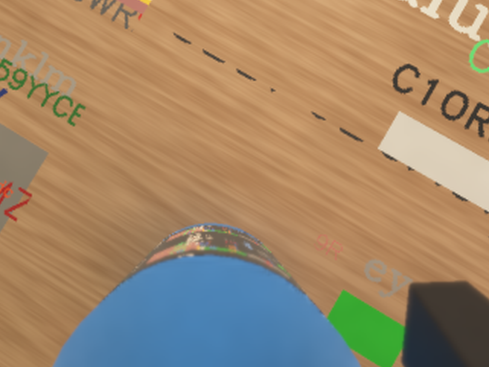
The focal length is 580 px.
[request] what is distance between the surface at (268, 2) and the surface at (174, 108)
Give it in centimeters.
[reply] Approx. 5.7 cm.
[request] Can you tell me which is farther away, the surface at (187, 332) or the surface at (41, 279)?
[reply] The surface at (41, 279).
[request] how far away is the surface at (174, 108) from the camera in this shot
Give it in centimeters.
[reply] Approx. 22.6 cm.
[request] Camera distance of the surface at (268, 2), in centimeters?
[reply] Approx. 22.8 cm.
